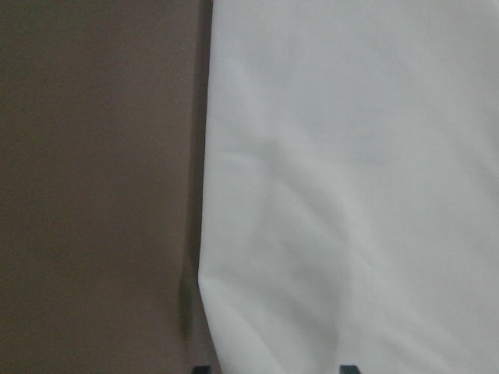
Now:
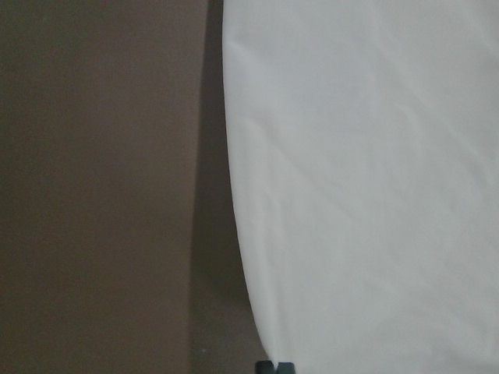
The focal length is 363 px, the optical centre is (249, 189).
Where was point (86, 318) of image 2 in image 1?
out of view
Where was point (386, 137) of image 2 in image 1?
[373, 173]
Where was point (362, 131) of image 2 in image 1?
[346, 163]
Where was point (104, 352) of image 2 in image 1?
out of view
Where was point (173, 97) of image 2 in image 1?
[121, 99]
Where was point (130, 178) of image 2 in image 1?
[56, 192]
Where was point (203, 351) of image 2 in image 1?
out of view
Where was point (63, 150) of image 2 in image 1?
out of view
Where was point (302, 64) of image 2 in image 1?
[282, 76]
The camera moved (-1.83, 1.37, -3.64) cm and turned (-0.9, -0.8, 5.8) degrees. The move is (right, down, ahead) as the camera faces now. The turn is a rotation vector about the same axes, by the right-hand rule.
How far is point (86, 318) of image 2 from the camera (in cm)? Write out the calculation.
Same point in image 1: out of view, so can't triangulate
Depth by eye ~ 19.9 cm
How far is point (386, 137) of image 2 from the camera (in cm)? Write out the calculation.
Same point in image 1: (373, 173)
Lens distortion: small
Without the rotation = (373, 173) rotated by (0.9, 0.8, -5.8) degrees = (376, 154)
Disparity in y = 154 - 137 = 17 px
Pixels from centre = 154 - 189 = -35 px
Depth = (focal length * move down - pixels from centre * move ahead) / disparity = (363 * 1.37 - (-35) * (-3.64)) / 17 = (497.31 - 127.4) / 17 = 369.91 / 17 = 21.8 cm
